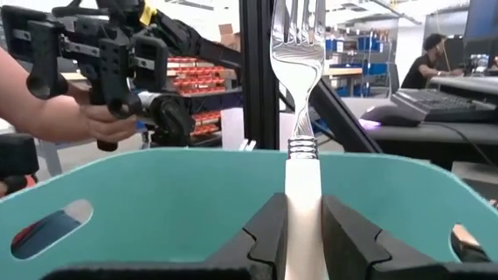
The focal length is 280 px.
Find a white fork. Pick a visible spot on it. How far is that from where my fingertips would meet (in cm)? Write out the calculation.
Where the fingertips would meet: pixel (304, 206), depth ≈ 10.9 cm
White fork: pixel (297, 47), depth ≈ 10.5 cm
Ahead = object depth - fingertip depth = 10.5 - 10.9 = -0.4 cm
Right of the fingertips ≈ -0.3 cm
Down from the fingertips ≈ -6.0 cm
Distance = √(ahead² + right² + down²) = √((-0.4)² + (-0.3)² + (-6.0)²) = 6.0 cm
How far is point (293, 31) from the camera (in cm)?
10.6
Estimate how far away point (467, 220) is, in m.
0.164
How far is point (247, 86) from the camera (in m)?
0.319
